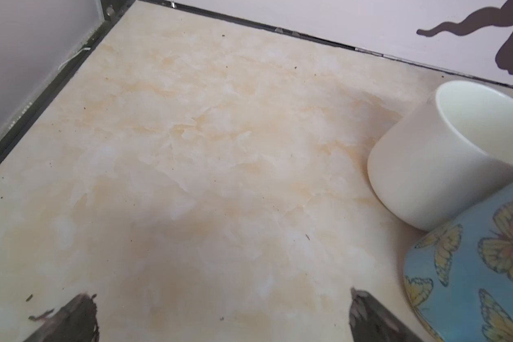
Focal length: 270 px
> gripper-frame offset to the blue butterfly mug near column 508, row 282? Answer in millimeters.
Right 146 millimetres, down 26 millimetres and forward 32 millimetres.
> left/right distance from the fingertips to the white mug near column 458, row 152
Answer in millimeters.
Right 158 millimetres.
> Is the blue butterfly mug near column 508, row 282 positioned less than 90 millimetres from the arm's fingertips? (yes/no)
No.
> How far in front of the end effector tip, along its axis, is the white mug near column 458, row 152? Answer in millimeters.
97 millimetres.
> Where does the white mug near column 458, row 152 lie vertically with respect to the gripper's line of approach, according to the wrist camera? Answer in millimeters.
Up 10 millimetres.
